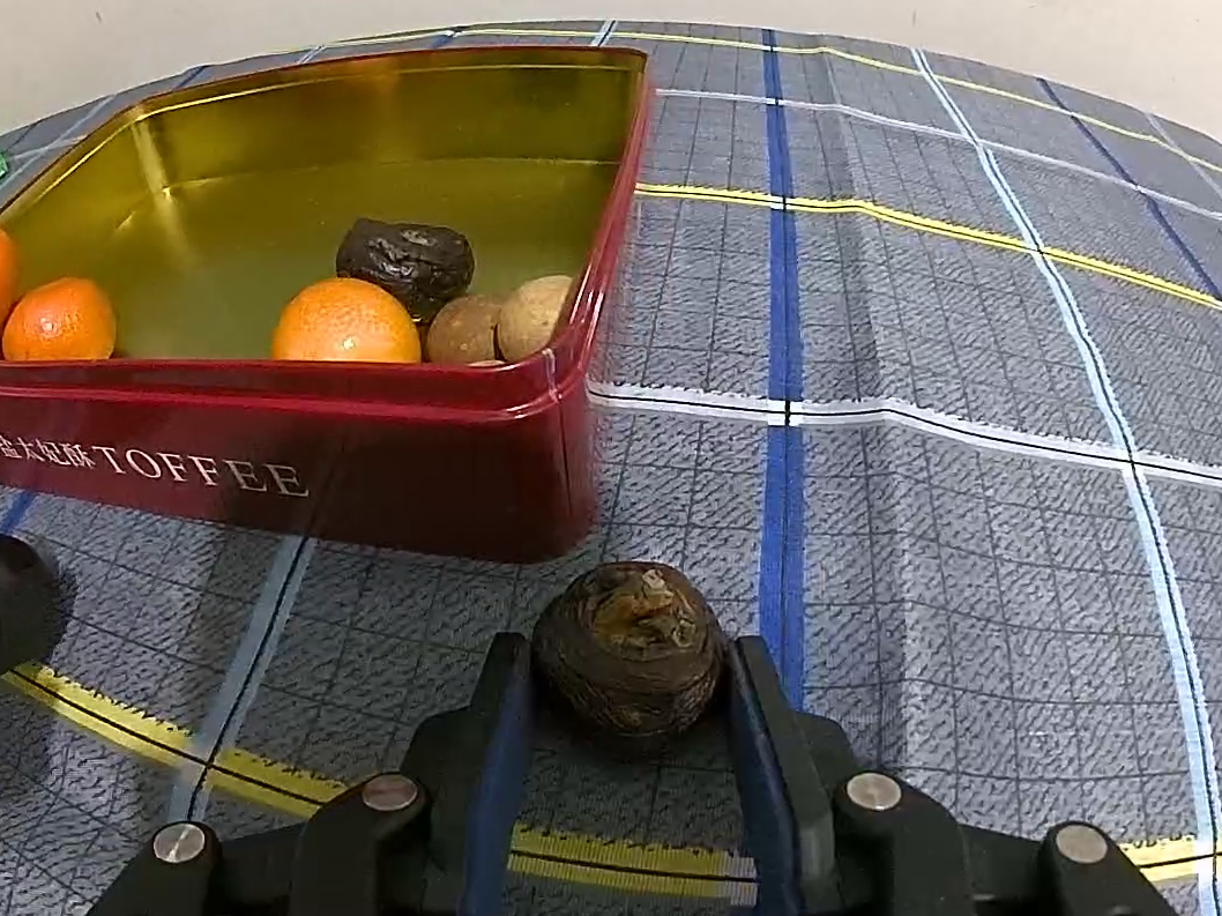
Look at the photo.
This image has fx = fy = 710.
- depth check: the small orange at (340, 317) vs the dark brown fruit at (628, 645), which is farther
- It's the small orange.
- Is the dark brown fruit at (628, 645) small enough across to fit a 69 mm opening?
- Yes.
